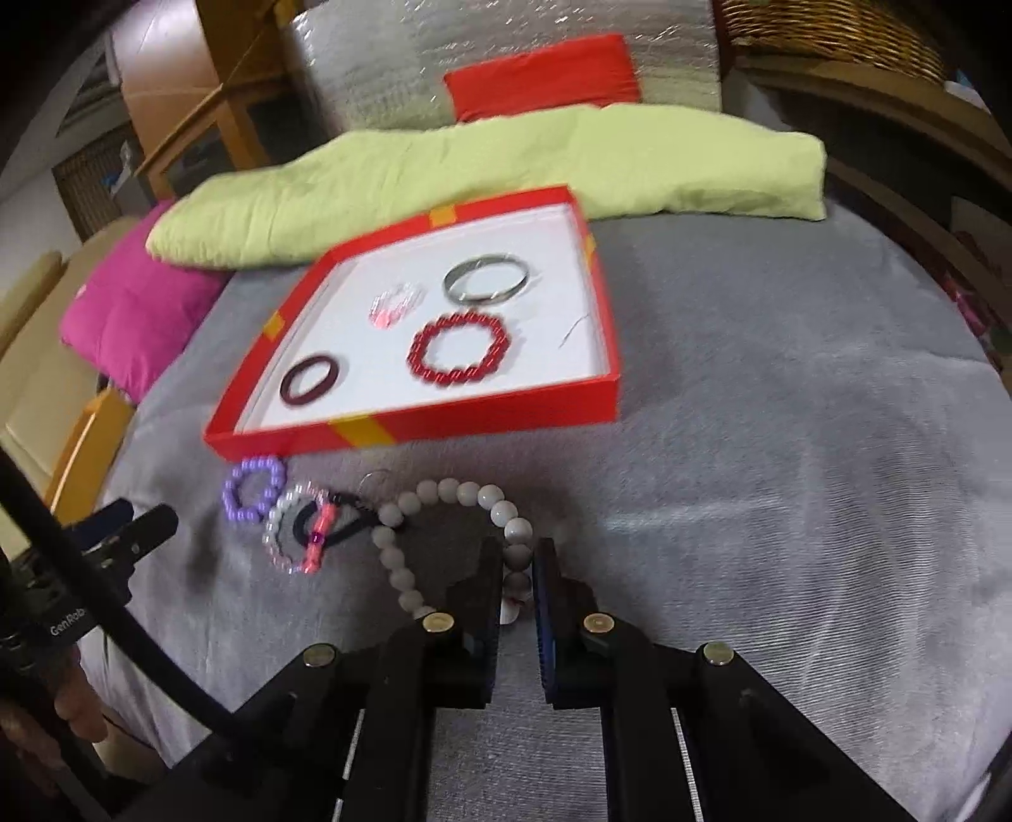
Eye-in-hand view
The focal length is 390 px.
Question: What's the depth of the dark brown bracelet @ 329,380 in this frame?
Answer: about 234 mm

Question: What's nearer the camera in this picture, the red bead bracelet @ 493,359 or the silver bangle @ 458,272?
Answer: the red bead bracelet

